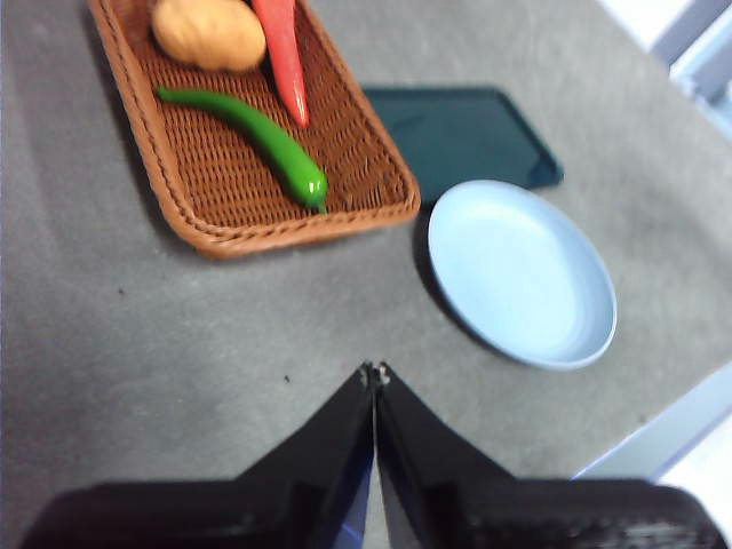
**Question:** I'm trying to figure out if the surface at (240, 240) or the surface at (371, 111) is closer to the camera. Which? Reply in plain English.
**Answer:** The surface at (240, 240), I think.

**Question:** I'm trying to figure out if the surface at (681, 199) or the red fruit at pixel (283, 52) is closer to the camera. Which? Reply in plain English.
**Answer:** The red fruit at pixel (283, 52), I think.

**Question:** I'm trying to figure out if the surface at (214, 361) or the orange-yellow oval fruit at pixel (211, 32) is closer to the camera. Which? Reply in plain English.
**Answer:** The surface at (214, 361), I think.

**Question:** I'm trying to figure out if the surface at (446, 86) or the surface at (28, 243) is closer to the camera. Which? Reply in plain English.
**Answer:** The surface at (28, 243), I think.

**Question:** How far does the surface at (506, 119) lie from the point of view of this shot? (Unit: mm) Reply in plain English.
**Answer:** The camera is 637 millimeters from the surface at (506, 119).

